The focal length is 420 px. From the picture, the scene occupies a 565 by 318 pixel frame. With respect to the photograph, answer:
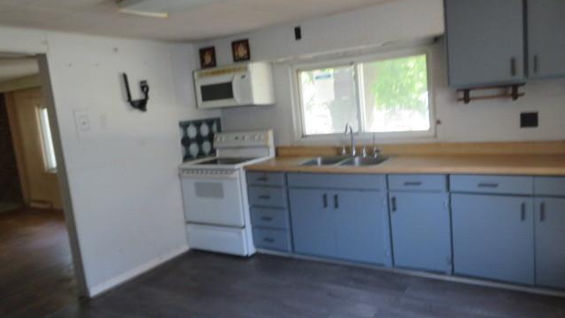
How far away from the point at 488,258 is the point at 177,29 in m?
2.97

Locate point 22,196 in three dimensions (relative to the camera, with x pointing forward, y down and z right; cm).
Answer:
(729, 65, -453)

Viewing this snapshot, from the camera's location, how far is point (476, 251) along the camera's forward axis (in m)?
2.91

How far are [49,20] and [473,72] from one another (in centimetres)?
296

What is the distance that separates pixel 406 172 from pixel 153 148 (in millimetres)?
2308

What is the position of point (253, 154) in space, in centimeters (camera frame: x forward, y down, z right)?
(428, -5, -30)

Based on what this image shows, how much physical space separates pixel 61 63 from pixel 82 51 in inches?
8.9

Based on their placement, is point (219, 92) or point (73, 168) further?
point (219, 92)

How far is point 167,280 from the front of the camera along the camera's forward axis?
3584 millimetres

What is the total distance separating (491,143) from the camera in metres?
3.26

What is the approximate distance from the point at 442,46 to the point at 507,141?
35.2 inches

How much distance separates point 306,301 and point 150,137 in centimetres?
208

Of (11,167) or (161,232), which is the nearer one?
(161,232)

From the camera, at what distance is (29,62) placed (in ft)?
15.2

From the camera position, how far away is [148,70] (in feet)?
12.8

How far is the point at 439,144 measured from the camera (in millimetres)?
3462

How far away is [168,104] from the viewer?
409cm

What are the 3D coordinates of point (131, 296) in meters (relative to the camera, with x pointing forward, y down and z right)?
(3.33, 1.09, -1.20)

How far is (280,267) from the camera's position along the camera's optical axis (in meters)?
3.63

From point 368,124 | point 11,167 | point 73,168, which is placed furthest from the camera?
point 11,167

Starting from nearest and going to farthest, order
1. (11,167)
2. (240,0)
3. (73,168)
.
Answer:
(240,0), (73,168), (11,167)

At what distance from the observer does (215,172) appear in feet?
12.8
